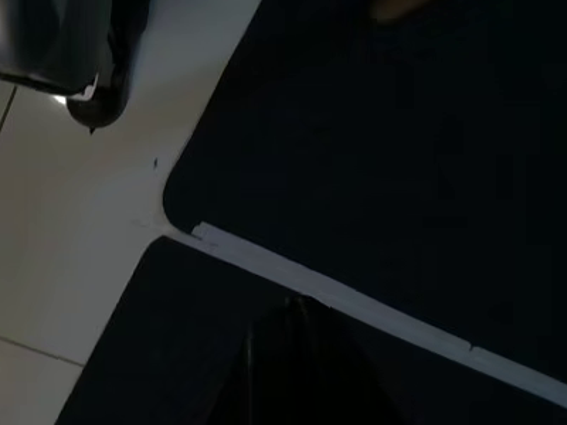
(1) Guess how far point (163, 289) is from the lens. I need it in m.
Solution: It's roughly 0.672 meters from the lens.
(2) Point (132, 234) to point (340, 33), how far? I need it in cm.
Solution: I'd say 31.5 centimeters.
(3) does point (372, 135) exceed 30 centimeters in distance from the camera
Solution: yes
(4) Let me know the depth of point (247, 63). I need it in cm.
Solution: Around 60.2 centimeters.
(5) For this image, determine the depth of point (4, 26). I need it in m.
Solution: I'd say 0.231 meters.
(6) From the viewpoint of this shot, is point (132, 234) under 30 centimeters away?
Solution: no
